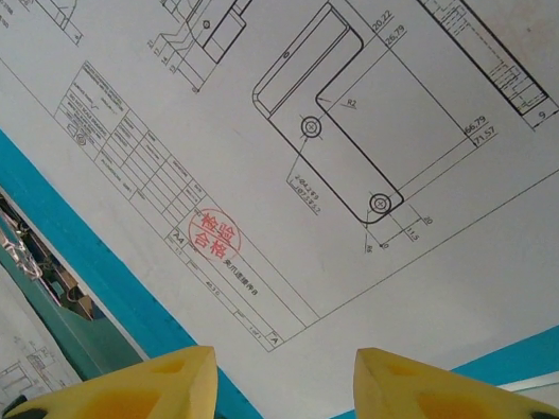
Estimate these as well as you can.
camera to the drawing sheet at (368, 121) distance pls
(in metres)
(Use "unknown" if it's out of view.)

0.138

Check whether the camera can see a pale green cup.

no

i need the depth for the pink box at (57, 262)
(in metres)
(Use "unknown" if it's out of view.)

unknown

